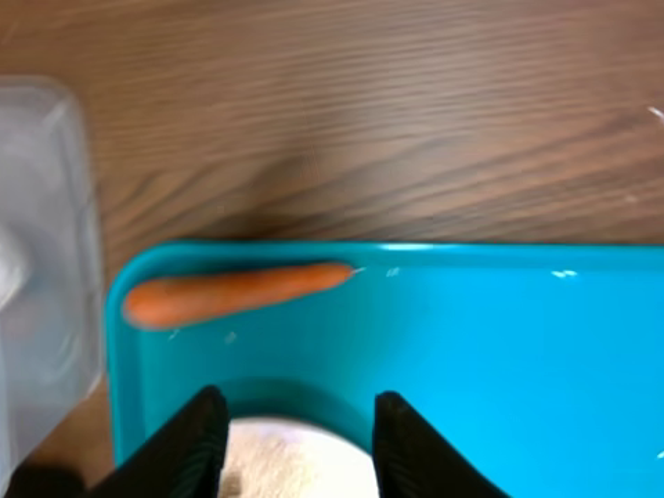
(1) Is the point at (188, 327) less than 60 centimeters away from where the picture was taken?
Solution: Yes
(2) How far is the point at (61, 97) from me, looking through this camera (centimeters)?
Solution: Approximately 25.2 centimeters
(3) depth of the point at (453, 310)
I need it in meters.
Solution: Approximately 0.264 meters
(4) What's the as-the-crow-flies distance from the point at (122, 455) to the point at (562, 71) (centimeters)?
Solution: Approximately 34.1 centimeters
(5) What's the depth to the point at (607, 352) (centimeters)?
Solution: Approximately 26.6 centimeters
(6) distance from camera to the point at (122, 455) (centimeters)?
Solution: Approximately 27.3 centimeters
